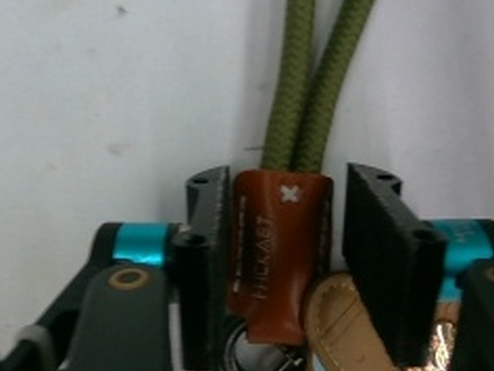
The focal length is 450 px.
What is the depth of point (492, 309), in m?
0.056
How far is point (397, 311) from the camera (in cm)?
7.0
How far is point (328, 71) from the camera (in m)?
0.104
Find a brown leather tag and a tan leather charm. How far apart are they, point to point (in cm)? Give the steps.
Brown leather tag: pixel (280, 251), depth ≈ 9.8 cm
Tan leather charm: pixel (347, 349), depth ≈ 9.9 cm
Gap in the image plane ≈ 2.6 cm
Depth gap = 9.9 - 9.8 = 0.1 cm
Straight-line distance = sqrt(gap in the image plane^2 + depth gap^2) = sqrt(2.6^2 + 0.1^2) = 2.6 cm
